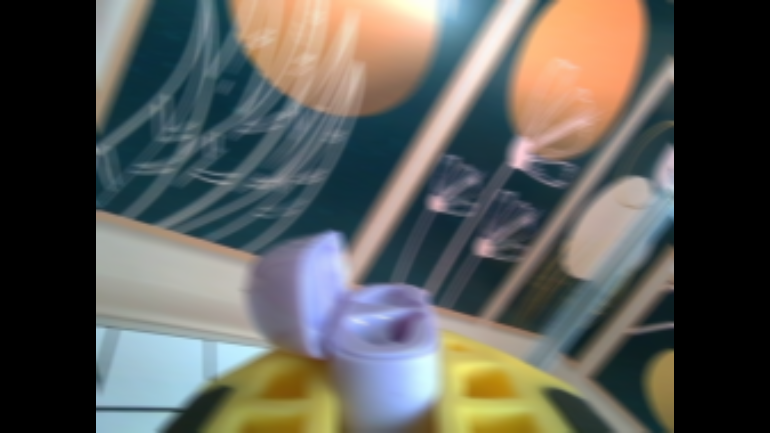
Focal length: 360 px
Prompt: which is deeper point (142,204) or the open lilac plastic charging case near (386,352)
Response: point (142,204)

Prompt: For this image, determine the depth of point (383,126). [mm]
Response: 446

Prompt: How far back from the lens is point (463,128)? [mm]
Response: 495

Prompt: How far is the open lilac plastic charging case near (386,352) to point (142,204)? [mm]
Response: 407

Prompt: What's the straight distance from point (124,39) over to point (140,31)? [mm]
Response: 15

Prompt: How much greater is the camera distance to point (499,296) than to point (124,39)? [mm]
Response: 398

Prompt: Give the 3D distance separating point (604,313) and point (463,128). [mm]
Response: 608

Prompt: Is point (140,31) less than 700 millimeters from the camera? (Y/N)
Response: Y.

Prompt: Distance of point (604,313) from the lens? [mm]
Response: 808

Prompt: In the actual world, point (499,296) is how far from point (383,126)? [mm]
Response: 441

